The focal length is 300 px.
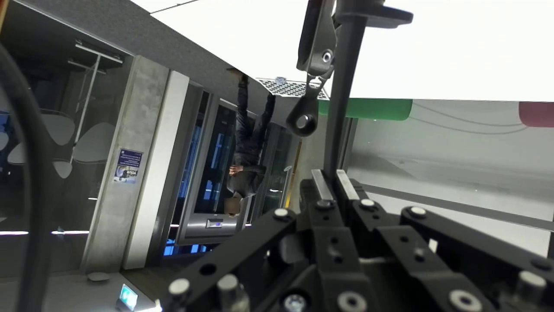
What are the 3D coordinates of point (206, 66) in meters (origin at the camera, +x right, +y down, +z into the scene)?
(-0.830, -1.118, 3.732)

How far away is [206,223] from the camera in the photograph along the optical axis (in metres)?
5.70

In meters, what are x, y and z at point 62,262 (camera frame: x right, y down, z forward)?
(-2.710, 1.377, 3.824)

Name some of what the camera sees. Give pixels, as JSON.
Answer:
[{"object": "dark rod", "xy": [341, 95]}]

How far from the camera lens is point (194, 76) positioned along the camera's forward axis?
431.1 cm

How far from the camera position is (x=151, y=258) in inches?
177.97

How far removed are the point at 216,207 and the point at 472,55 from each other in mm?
5638

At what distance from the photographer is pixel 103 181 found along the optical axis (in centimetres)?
374.0

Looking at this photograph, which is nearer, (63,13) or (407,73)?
(407,73)

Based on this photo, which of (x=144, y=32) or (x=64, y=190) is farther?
(x=64, y=190)

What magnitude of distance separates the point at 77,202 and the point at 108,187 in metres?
0.74

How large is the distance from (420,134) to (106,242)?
3848 millimetres

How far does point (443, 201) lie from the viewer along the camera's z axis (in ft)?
5.31

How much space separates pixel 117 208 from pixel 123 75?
1841 millimetres

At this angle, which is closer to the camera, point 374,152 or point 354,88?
point 354,88

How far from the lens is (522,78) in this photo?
0.81 metres

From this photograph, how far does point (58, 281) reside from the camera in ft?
11.10

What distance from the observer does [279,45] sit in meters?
0.95
